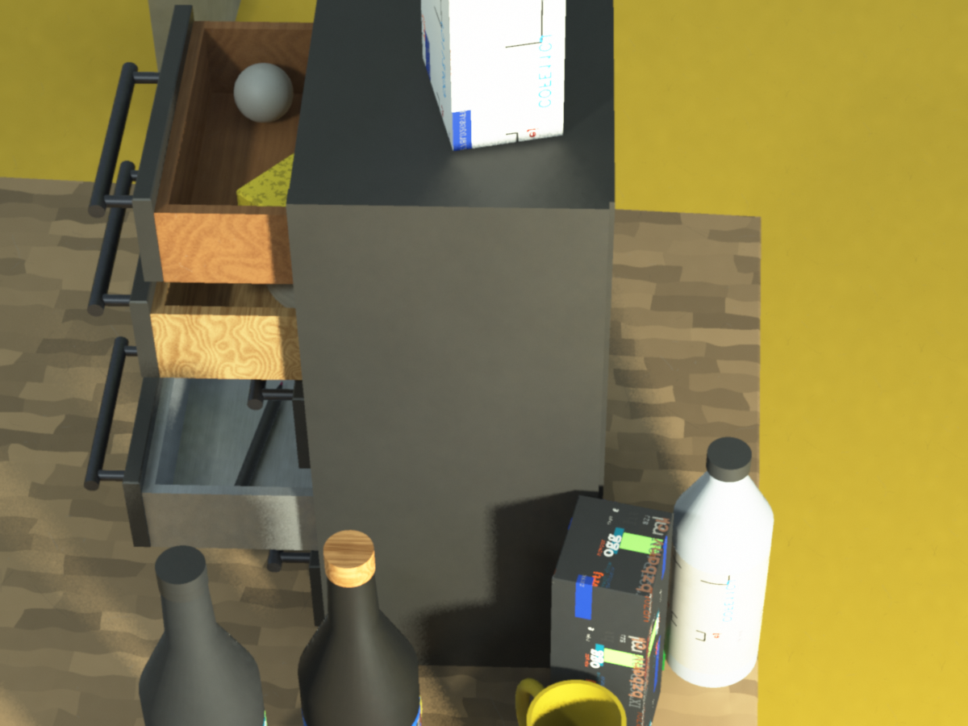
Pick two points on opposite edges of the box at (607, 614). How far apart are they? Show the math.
True span ≈ 12.5 cm
Opposite edges: (602, 685), (616, 503)
Apparent span = √((616 − 602)² + (685 − 503)²) = 183 px
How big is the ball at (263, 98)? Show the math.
True span ≈ 3.9 cm
Opposite edges: (263, 63), (263, 122)
Apparent span = 122 − 63 = 59 px
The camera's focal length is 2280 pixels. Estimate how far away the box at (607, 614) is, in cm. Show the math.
Depth = focal length × true span ÷ apparent span = 2280 × 12.5 ÷ 183 = 155.7 cm
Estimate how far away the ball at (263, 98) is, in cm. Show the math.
Depth = focal length × true span ÷ apparent span = 2280 × 3.9 ÷ 59 = 150.7 cm
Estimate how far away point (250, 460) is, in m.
1.658
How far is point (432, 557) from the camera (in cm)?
157.9
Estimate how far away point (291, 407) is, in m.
1.709
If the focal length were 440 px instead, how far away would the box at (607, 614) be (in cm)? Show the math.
Depth = focal length × true span ÷ apparent span = 440 × 12.5 ÷ 183 = 30.1 cm
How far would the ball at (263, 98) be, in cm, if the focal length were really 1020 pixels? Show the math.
Depth = focal length × true span ÷ apparent span = 1020 × 3.9 ÷ 59 = 67.4 cm
